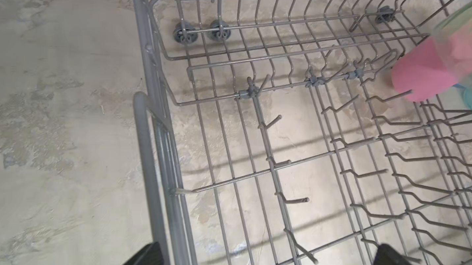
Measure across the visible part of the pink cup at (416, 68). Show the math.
Actual size ≈ 7.0 cm
Edges: (407, 53), (433, 95)
Apparent size = √((433 - 407)² + (95 - 53)²) = 49 px
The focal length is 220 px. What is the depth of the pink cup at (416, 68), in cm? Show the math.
Depth = focal length × actual size / apparent size = 220 × 7.0 / 49 = 31.4 cm
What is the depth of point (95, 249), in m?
0.26
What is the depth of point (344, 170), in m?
0.34
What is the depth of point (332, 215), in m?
0.33
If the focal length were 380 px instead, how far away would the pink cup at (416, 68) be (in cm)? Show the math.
Depth = focal length × actual size / apparent size = 380 × 7.0 / 49 = 54.3 cm
